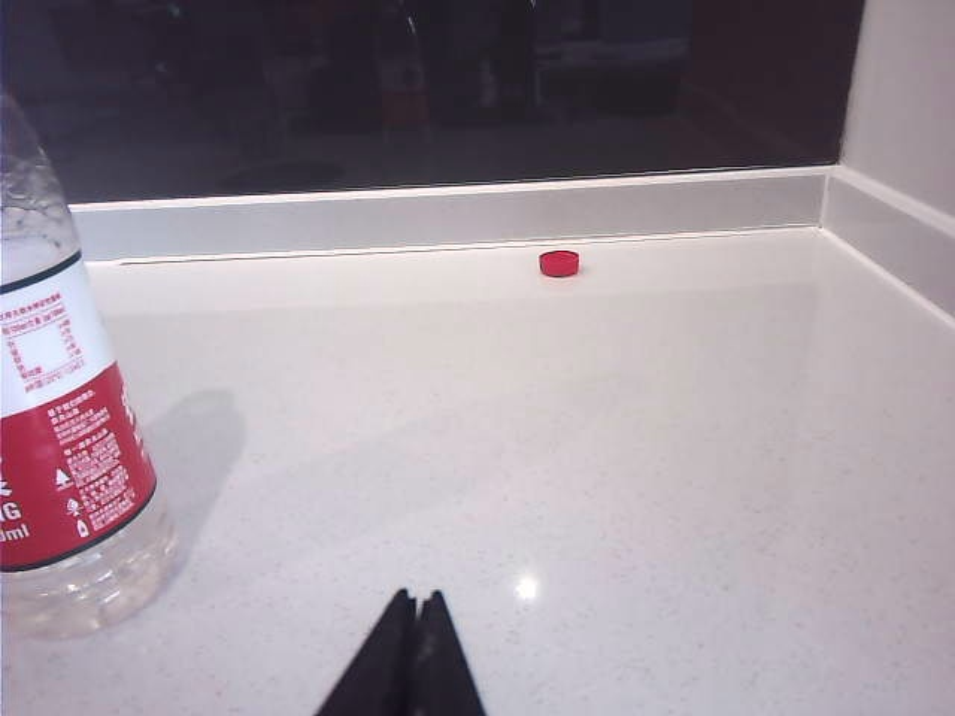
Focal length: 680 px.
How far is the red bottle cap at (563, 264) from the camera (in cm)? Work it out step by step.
Actual size ≈ 3.3 cm
Edge pixels: (539, 264), (579, 264)
Apparent size = 579 - 539 = 40 px
Depth = focal length · actual size / apparent size = 680 · 3.3 / 40 = 56.1 cm
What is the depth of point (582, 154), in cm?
62.7
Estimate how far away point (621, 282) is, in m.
0.537
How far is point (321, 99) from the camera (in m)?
0.607
